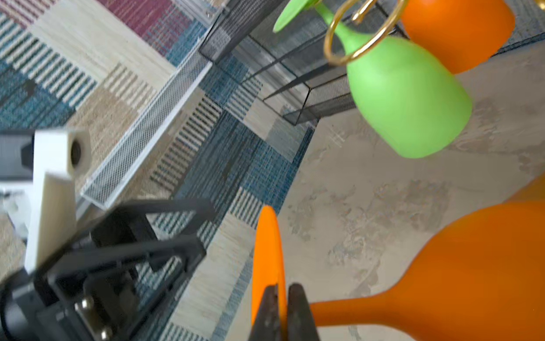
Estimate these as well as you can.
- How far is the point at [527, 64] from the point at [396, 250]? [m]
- about 0.332 meters
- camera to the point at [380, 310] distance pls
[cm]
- about 11.6 centimeters
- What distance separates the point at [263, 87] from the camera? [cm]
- about 85.4 centimeters
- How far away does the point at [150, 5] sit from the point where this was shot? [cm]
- about 70.2 centimeters
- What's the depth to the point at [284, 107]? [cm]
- about 88.2 centimeters
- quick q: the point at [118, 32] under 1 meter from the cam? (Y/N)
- Y
